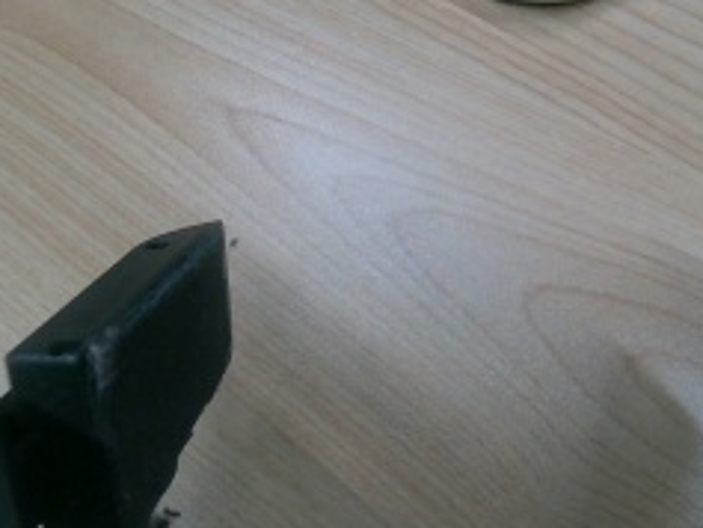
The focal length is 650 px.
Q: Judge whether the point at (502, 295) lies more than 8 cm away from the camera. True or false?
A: True
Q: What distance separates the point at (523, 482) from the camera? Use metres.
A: It's 0.104 m away.
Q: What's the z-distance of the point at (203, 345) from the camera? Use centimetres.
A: 8.7 cm from the camera.
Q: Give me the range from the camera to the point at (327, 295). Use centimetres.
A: Depth: 12.2 cm.
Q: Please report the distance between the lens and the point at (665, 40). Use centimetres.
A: About 14.9 cm from the camera.
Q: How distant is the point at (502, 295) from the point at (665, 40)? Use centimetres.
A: I'd say 8.3 cm.
